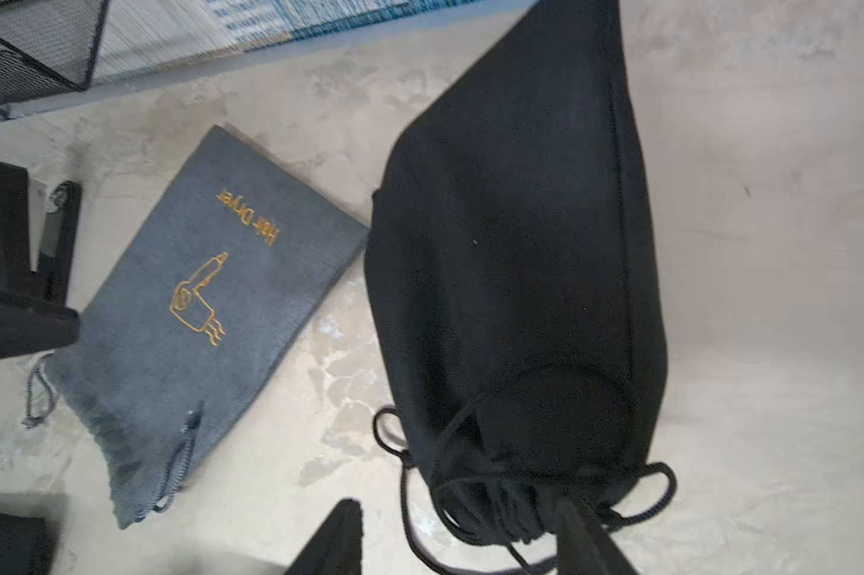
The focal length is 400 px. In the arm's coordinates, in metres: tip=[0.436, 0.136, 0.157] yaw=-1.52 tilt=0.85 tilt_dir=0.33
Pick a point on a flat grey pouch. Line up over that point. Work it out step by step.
Flat grey pouch: at (203, 315)
Where the gripper would land: (528, 489)
Error right in the picture ≈ -0.266 m
Error up in the picture ≈ 0.113 m
Picture right, in the arm's axes = (cos(yaw), sin(yaw)) = (cos(-1.52), sin(-1.52)) = (0.051, -0.999)
Picture up, in the arm's axes = (-sin(yaw), cos(yaw)) = (0.999, 0.051)
Move = error right × picture right + error up × picture up = -0.266 × (0.051, -0.999) + 0.113 × (0.999, 0.051) = (0.099, 0.271) m
Target = tip + move = (0.436, 0.136) + (0.099, 0.271) = (0.535, 0.407) m
Length of the move = √(0.099² + 0.271²) = 0.289 m
Lined up before the move (within 0.02 m)? 0.289 ≥ 0.02, so no
